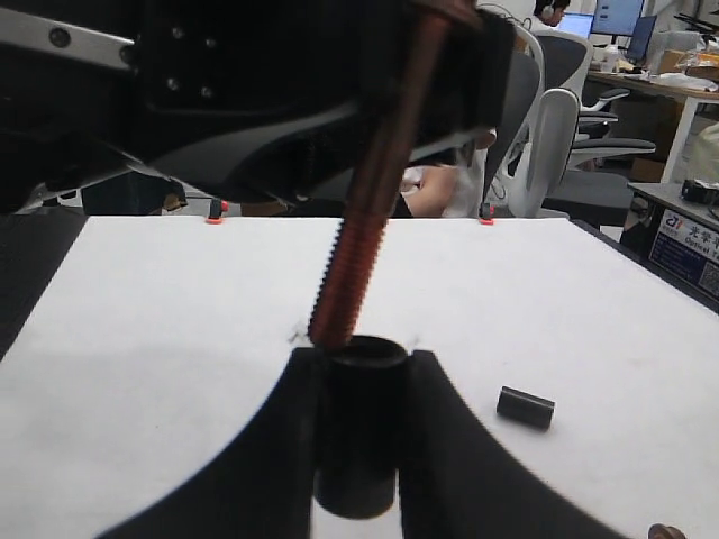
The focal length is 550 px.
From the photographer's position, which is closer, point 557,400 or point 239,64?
point 239,64

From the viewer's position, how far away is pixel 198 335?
41.1cm

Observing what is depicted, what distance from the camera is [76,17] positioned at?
0.133 metres

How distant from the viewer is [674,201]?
681mm

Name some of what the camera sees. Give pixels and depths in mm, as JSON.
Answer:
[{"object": "spare black sleeve", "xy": [524, 407], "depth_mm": 348}]

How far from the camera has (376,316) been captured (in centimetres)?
46.1

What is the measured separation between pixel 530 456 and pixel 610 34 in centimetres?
432.8

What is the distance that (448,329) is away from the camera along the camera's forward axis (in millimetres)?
451

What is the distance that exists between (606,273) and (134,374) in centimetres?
47.1

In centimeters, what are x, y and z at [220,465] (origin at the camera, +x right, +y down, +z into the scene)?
(-2.0, 3.1, 7.7)

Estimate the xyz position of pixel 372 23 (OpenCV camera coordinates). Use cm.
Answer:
(0.1, -3.5, 8.7)

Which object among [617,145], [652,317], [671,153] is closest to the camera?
[652,317]

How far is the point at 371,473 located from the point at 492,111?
0.072 meters

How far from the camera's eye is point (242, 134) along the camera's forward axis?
0.117 metres

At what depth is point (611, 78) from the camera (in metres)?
3.387

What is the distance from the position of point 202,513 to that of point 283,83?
0.075 metres

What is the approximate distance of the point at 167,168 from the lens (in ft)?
0.440

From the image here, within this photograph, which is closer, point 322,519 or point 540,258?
point 322,519
